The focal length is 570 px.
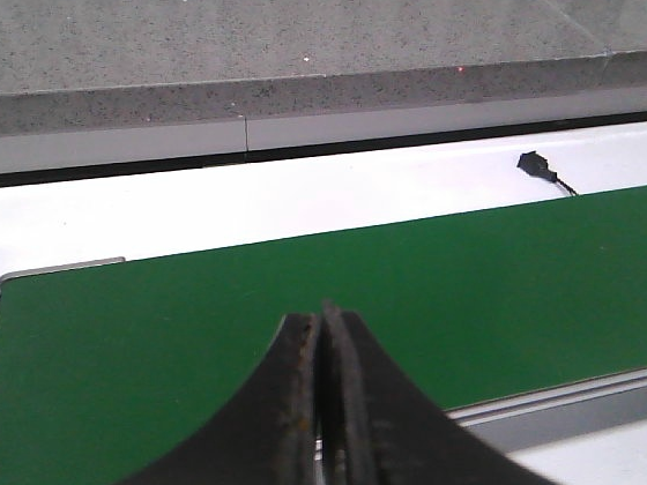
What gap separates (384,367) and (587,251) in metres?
0.364

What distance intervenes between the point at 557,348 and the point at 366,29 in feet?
1.292

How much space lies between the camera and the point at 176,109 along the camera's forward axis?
1.688 feet

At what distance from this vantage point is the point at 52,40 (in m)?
0.539

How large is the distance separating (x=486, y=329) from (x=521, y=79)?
327mm

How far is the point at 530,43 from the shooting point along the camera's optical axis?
23.21 inches

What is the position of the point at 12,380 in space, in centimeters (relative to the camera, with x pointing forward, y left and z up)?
(31.5, 17.1, -7.6)

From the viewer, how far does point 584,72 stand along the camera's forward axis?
58.7 centimetres

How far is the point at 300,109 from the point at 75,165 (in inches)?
8.81

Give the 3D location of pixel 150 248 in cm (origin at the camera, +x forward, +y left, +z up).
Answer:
(48.5, 14.8, -0.5)

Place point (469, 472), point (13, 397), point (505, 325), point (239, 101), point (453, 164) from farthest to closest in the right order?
point (453, 164) > point (239, 101) > point (505, 325) > point (13, 397) > point (469, 472)

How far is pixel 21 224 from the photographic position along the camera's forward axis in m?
0.497

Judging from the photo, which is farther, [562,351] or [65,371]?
[562,351]

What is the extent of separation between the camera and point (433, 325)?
355 mm

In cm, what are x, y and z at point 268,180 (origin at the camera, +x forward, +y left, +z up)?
(55.9, 5.5, 6.1)

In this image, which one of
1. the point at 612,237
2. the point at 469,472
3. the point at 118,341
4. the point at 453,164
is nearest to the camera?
the point at 469,472

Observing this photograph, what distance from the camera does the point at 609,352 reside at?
0.347 m

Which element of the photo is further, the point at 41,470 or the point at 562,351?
the point at 562,351

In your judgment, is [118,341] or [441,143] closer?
[118,341]

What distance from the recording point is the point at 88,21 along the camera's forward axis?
57.5 cm

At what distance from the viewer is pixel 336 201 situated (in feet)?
1.775

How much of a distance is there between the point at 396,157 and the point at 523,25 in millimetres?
208

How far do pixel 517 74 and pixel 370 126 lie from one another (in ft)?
0.508
